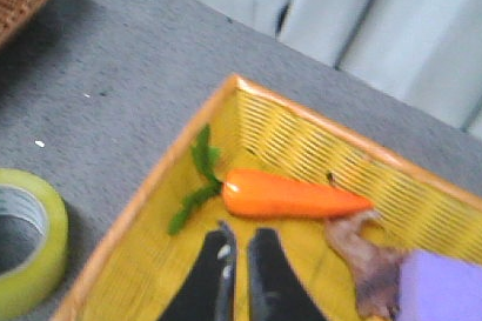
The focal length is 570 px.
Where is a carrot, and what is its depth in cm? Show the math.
Location: (261, 194)
Endpoints: (222, 190), (373, 205)
Size in pixels = sqrt((373 - 222)^2 + (205 - 190)^2) = 152 px
Actual size: about 14.0 cm
Distance = focal length * actual size / size in pixels = 570 * 14.0 / 152 = 52.5 cm
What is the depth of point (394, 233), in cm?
54.1
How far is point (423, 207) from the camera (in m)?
0.52
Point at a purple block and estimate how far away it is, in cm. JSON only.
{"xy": [443, 292], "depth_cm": 45.6}
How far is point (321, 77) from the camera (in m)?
0.67
